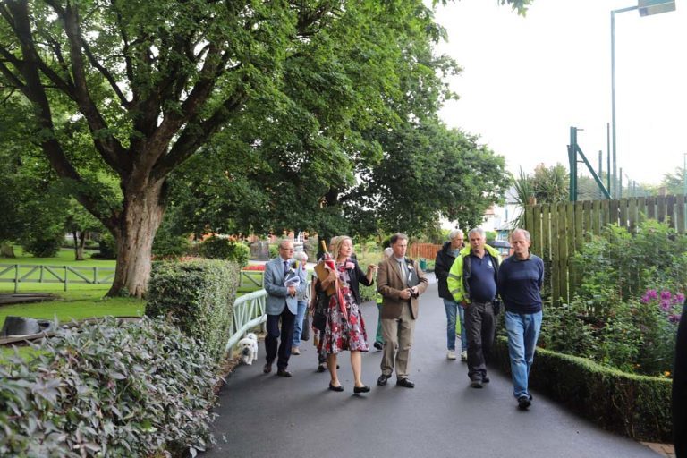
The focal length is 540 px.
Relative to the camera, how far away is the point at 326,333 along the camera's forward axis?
7.02 m

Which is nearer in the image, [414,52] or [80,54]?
[80,54]

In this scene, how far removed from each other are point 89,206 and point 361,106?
8790mm

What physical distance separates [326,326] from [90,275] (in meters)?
28.1

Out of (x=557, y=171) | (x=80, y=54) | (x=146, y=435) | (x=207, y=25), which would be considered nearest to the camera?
(x=146, y=435)

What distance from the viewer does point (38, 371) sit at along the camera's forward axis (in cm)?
276

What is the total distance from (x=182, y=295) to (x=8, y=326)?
4720 millimetres

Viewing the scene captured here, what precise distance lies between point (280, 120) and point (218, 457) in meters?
10.7

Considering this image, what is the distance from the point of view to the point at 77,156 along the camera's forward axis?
19484 mm

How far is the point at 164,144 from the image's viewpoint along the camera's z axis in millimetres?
15000

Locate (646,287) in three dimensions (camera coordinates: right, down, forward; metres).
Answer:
(4.09, 0.79, 7.23)

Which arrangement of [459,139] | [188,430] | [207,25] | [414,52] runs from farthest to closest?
[459,139], [414,52], [207,25], [188,430]

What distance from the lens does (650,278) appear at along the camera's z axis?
7078 millimetres

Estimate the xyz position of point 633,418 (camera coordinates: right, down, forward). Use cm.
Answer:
(287, 187, 529)

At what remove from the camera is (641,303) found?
6570 mm

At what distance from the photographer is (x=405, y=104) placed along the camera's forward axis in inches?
926

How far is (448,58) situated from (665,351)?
22.4 metres

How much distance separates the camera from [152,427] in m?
3.68

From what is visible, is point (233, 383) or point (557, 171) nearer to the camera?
point (233, 383)

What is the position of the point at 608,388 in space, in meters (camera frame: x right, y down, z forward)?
(2.70, 1.63, 5.46)

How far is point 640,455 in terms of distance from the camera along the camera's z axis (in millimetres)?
4750

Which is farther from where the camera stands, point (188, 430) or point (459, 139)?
point (459, 139)

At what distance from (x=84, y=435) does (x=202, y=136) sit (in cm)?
1312
